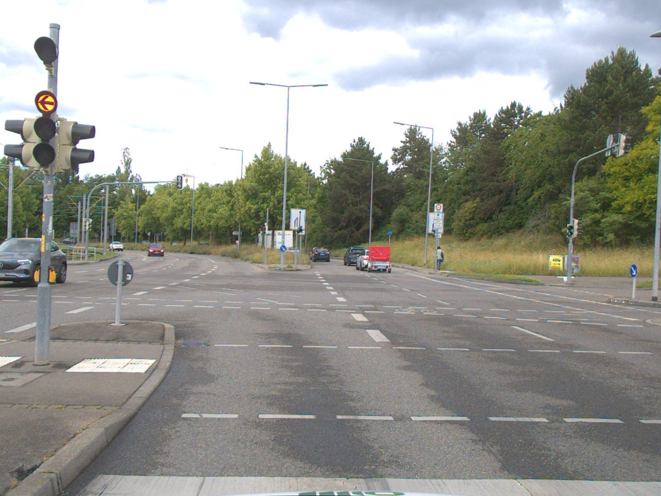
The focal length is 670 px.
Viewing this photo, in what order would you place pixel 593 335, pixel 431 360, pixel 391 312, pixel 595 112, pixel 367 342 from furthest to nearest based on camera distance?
pixel 595 112, pixel 391 312, pixel 593 335, pixel 367 342, pixel 431 360

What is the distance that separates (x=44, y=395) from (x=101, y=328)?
4.32 meters

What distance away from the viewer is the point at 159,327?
10.9m

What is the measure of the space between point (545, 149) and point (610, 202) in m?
16.4

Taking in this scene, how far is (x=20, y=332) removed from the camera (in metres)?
10.9

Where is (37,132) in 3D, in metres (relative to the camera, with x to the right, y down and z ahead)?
(-3.46, -1.30, 7.80)

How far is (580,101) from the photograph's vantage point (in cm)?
5402

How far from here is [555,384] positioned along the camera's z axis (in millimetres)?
7694

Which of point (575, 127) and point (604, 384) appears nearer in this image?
point (604, 384)

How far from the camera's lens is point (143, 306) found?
16.1m

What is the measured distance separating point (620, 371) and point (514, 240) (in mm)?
54598

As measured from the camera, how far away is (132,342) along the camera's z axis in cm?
999

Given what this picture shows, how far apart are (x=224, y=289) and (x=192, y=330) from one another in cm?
1187

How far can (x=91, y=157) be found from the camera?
7.92 metres

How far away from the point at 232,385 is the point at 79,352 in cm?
282

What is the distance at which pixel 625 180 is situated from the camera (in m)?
49.8

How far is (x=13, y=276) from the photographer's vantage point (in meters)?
22.2

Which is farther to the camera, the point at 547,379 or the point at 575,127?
the point at 575,127

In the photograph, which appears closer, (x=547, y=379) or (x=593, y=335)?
(x=547, y=379)

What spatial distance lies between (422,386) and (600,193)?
1820 inches

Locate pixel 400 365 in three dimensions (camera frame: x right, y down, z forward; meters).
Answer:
(0.90, 1.45, 8.65)

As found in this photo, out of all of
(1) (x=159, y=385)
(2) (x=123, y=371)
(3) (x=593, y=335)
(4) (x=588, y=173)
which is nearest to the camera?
(1) (x=159, y=385)

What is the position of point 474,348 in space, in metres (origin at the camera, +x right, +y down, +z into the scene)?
(2.18, 1.45, 10.17)
